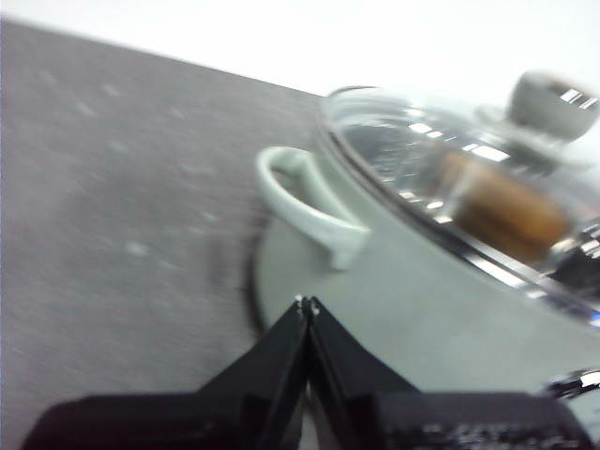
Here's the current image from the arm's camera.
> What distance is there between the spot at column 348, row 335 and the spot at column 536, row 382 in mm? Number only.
128
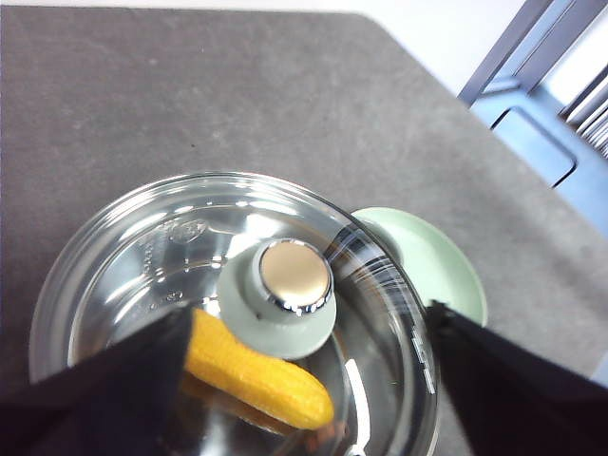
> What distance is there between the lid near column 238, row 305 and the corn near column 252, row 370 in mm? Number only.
84
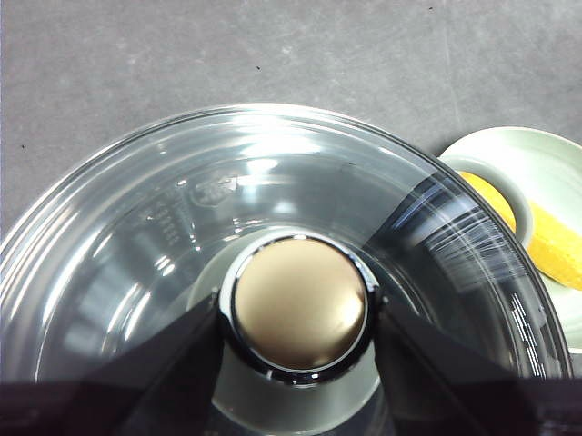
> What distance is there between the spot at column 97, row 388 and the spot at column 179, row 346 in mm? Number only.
30
